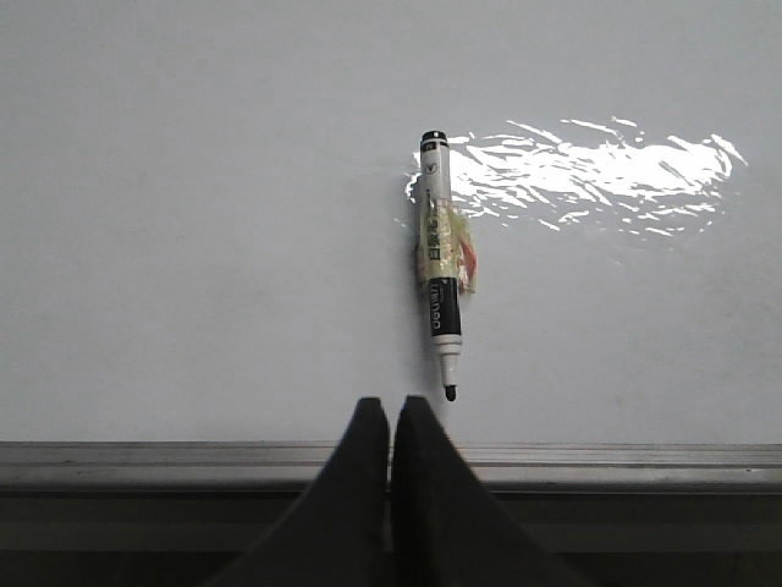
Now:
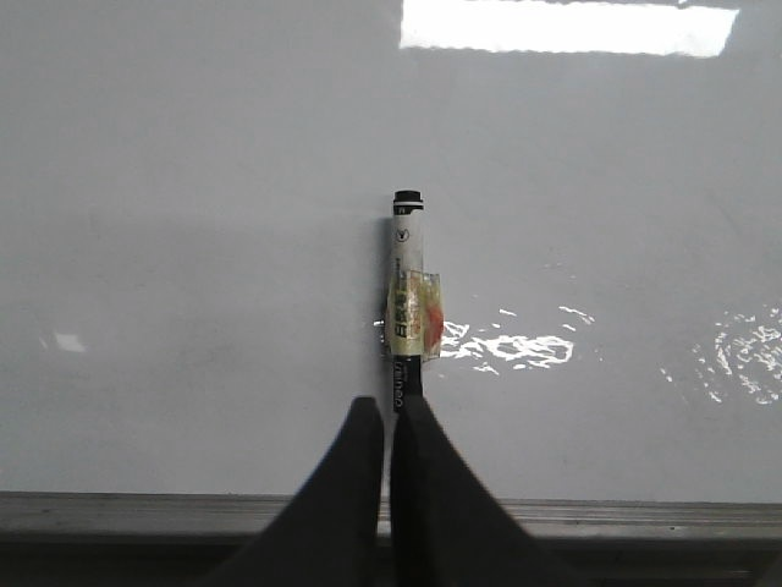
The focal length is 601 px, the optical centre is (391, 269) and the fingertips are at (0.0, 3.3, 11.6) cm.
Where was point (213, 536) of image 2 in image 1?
[243, 484]
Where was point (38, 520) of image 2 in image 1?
[58, 471]
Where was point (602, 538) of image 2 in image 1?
[672, 482]
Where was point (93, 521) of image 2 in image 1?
[116, 472]
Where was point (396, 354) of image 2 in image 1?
[431, 278]
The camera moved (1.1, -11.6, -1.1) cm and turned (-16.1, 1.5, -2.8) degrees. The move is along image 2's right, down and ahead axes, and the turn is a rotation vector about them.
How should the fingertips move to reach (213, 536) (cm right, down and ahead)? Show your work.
In image 1: (243, 484)
Lens distortion: small
With the camera's turn undone = (243, 484) rotated by (16.1, -1.5, 2.8) degrees = (229, 300)
Parallax in y = 300 - 536 = -236 px
Pixels from centre = 300 - 269 = 31 px
Depth = (focal length × move down - pixels from centre × move ahead) / parallax = (601 × (-11.6) - 31 × (-1.1)) / (-236) = (-6971.6 - (-34.1)) / (-236) = -6937.5 / (-236) = 29.4 cm
Right of the camera ≈ -8.6 cm
Down from the camera ≈ 12.9 cm
From the fingertips = (right, down, depth) - fingertips = (-8.6, 12.9, 29.4) - (0.0, 3.3, 11.6) = (-8.6, 9.6, 17.8) cm
Between the fingers? no
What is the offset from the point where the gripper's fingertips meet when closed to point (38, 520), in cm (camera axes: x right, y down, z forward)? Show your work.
In image 1: (58, 471)
Lens distortion: small
With the camera's turn undone = (58, 471) rotated by (16.1, -1.5, 2.8) degrees = (49, 281)
Parallax in y = 281 - 520 = -239 px
Pixels from centre = 281 - 269 = 12 px
Depth = (focal length × move down - pixels from centre × move ahead) / parallax = (601 × (-11.6) - 12 × (-1.1)) / (-239) = (-6971.6 - (-13.2)) / (-239) = -6958.4 / (-239) = 29.1 cm
Right of the camera ≈ -16.9 cm
Down from the camera ≈ 12.0 cm
From the fingertips = (right, down, depth) - fingertips = (-16.9, 12.0, 29.1) - (0.0, 3.3, 11.6) = (-16.9, 8.7, 17.5) cm
Between the fingers? no
